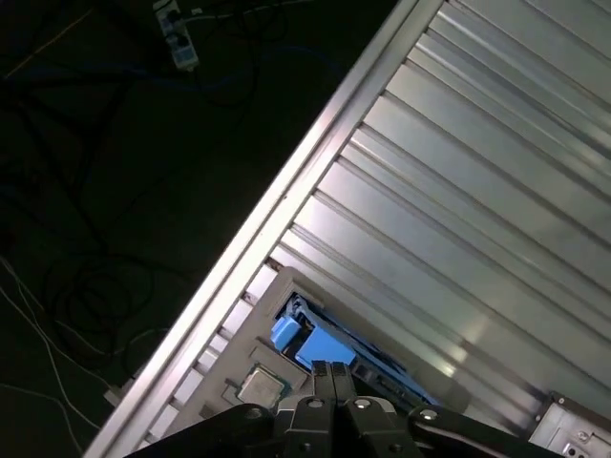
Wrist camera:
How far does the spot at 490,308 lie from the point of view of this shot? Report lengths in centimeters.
36.3

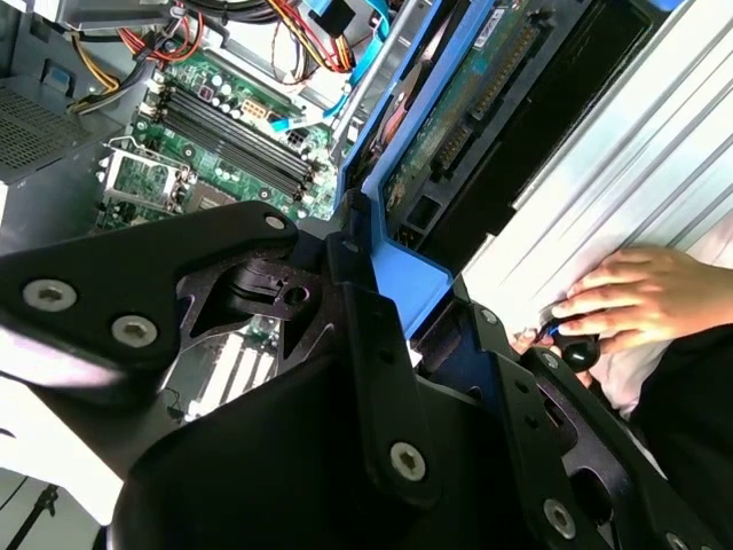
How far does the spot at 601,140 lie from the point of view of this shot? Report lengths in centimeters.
40.6

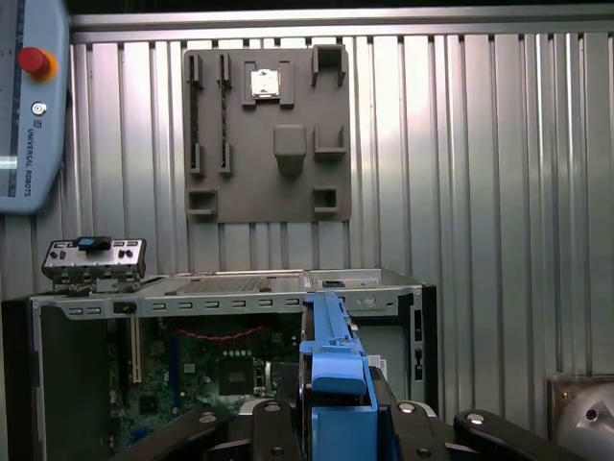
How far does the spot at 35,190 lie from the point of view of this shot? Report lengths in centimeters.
44.0

